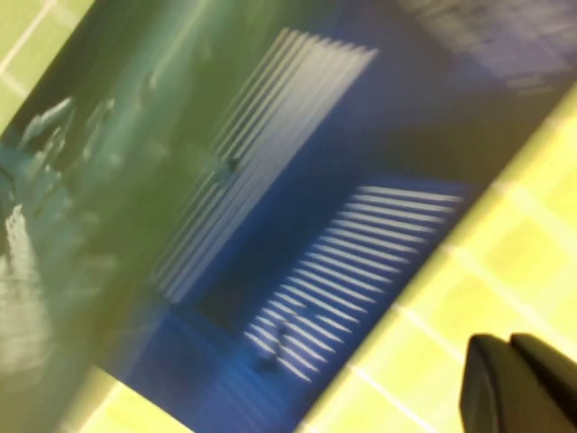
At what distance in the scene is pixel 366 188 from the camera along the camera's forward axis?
0.286 meters

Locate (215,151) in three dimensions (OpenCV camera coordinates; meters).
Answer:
(-0.035, -0.041, 0.279)

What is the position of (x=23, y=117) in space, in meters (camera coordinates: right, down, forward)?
(-0.131, -0.057, 0.275)

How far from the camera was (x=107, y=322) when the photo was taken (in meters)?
0.288

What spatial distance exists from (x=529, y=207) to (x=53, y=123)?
0.835 feet

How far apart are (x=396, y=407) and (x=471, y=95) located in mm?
174

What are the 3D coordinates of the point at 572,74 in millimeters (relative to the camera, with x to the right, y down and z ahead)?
(152, -83, 288)

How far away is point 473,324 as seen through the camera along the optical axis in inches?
11.97

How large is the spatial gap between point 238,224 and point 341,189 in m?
0.057

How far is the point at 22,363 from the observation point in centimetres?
29.0

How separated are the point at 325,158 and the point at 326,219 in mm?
32

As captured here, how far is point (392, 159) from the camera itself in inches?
11.24

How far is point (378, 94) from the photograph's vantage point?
27.6cm

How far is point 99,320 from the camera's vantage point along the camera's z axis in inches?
11.32

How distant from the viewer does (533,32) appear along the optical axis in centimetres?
28.0

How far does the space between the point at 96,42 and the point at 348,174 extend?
0.468 ft

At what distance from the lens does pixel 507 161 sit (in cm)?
29.3

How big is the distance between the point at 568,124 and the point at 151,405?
27.2 cm
